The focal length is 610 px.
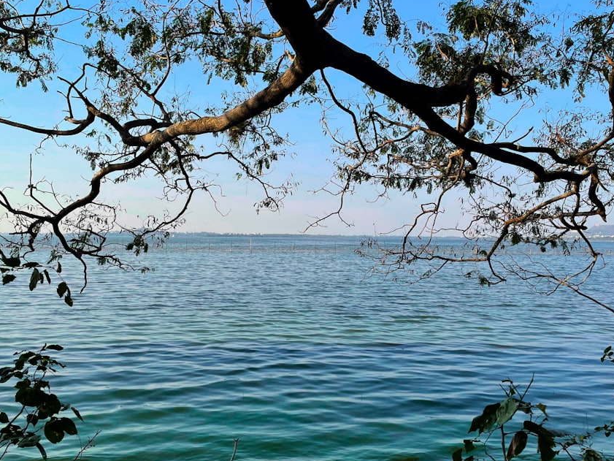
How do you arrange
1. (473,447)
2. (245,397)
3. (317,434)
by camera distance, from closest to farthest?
(473,447)
(317,434)
(245,397)

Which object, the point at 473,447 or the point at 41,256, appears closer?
the point at 473,447

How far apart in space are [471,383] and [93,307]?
13.3m

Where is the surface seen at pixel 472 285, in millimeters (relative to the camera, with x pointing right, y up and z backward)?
(7905, -2613, -28967)

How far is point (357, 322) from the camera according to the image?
1632 centimetres

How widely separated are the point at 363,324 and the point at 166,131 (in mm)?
12615

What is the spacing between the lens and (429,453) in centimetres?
678

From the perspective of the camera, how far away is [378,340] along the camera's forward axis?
531 inches

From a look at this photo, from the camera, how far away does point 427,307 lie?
65.2 ft

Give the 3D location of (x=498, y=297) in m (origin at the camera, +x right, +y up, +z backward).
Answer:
(7.31, -2.57, -23.18)

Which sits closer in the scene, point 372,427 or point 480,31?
point 480,31

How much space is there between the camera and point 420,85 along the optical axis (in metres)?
3.73

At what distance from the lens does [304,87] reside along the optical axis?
621 cm

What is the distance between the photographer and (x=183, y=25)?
19.6 feet

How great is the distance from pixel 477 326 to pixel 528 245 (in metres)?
9.34

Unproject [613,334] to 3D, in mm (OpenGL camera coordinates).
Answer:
(7370, -2510, -14544)

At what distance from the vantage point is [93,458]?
666cm

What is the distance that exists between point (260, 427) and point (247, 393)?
1492mm

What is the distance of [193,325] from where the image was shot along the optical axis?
15.6 m

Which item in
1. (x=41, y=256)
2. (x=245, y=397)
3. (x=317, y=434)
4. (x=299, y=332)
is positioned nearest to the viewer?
(x=317, y=434)

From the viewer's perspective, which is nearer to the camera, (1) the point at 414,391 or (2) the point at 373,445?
(2) the point at 373,445

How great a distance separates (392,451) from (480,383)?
3257 mm

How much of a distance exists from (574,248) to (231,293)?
1892cm
